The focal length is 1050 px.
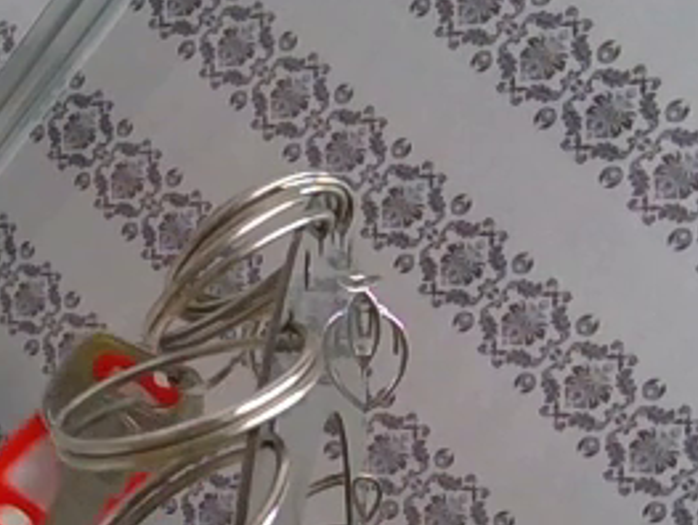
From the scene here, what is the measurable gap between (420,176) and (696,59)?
0.613 feet

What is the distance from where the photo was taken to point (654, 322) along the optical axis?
0.723 metres

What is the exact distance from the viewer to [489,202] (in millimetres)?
756

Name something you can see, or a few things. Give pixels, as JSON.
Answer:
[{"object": "hoop", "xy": [285, 521]}]

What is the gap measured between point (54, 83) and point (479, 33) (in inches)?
13.30

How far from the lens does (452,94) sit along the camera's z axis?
76.7 centimetres

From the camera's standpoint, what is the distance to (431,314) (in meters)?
0.764

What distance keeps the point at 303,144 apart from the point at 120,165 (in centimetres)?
15.4

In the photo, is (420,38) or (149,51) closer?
(420,38)

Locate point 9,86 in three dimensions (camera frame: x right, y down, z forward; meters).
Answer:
(-0.276, -0.144, 0.842)

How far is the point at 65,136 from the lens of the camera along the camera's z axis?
2.800ft

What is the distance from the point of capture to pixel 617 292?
730 mm

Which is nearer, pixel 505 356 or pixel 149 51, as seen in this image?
pixel 505 356

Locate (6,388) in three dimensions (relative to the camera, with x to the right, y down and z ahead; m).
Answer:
(-0.291, 0.106, 0.856)

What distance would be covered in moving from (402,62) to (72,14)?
10.47 inches

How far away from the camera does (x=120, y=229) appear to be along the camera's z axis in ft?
2.742

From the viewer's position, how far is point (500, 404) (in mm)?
748
